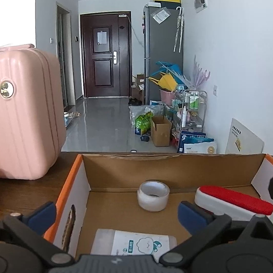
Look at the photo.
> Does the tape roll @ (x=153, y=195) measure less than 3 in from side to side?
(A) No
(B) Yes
B
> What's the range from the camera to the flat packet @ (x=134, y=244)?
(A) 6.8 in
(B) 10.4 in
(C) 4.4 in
A
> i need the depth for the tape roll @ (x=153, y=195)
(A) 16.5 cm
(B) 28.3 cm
B
